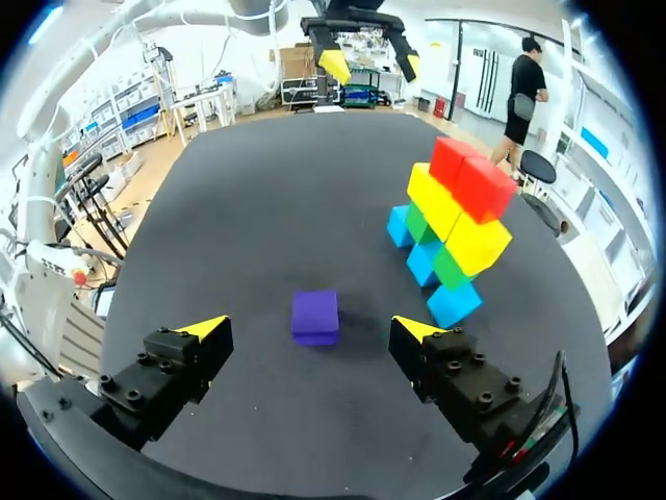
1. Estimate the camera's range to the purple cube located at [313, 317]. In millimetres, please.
135 millimetres
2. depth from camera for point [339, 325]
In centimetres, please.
16.1 centimetres
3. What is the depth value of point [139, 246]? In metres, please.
0.219 metres
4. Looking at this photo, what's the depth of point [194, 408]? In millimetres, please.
108 millimetres
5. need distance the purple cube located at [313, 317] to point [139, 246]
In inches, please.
9.8 inches
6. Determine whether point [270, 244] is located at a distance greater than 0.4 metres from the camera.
no
